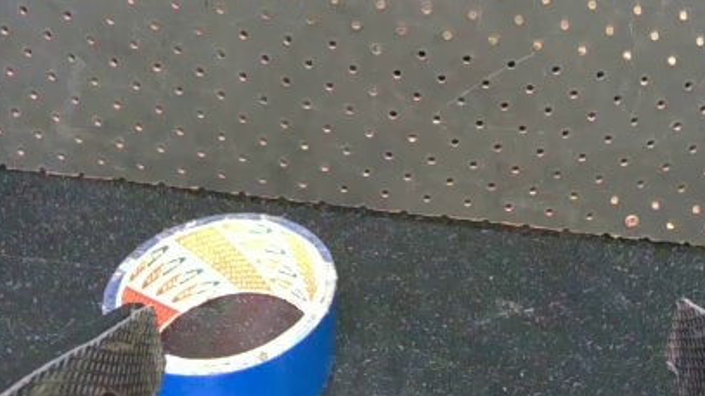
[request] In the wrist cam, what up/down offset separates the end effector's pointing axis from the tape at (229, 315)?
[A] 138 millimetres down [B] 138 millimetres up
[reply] [A]
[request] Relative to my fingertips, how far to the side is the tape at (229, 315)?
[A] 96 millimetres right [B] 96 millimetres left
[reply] [B]
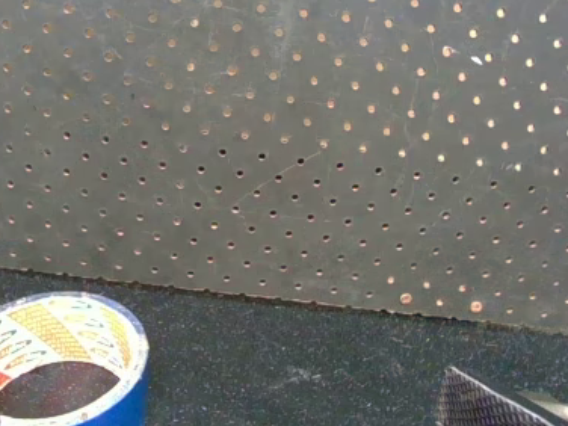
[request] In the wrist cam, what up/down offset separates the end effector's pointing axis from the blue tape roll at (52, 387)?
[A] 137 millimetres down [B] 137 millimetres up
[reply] [A]
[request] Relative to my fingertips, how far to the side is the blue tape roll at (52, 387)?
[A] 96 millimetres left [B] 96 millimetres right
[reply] [A]
